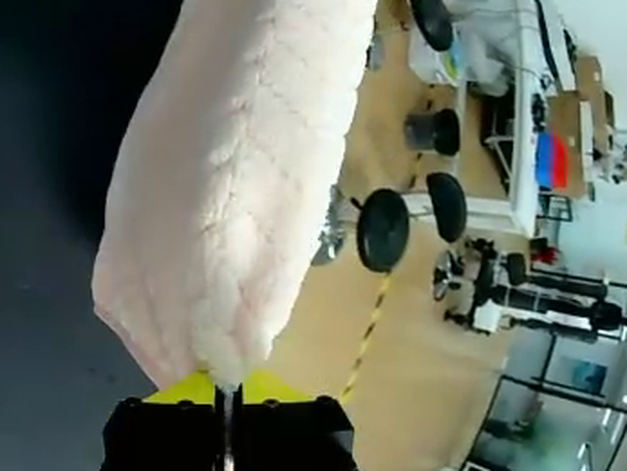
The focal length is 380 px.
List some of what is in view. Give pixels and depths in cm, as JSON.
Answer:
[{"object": "fabric", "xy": [243, 112], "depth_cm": 11.7}]

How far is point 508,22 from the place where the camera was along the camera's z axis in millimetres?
2026

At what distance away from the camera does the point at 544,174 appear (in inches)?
64.60

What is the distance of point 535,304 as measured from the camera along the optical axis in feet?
7.718

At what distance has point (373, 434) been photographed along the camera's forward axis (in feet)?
7.218

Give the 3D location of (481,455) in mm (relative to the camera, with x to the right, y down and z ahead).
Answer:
(2225, 2641, 3813)

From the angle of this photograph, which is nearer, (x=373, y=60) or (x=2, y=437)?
(x=2, y=437)

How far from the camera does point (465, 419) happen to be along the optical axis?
3.480 meters

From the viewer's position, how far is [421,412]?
8.655 ft

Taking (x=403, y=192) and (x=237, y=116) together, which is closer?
(x=237, y=116)

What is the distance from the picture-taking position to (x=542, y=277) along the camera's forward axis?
241.2cm

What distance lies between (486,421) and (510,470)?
745 mm

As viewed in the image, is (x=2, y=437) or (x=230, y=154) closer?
(x=230, y=154)

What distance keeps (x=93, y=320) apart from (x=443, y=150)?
186.6 centimetres

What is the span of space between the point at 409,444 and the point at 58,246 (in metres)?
2.998

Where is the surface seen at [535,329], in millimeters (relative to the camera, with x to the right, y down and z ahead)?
(1647, 655, 2367)

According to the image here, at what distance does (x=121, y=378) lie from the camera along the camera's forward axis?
386 millimetres

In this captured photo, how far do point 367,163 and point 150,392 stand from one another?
5.018ft
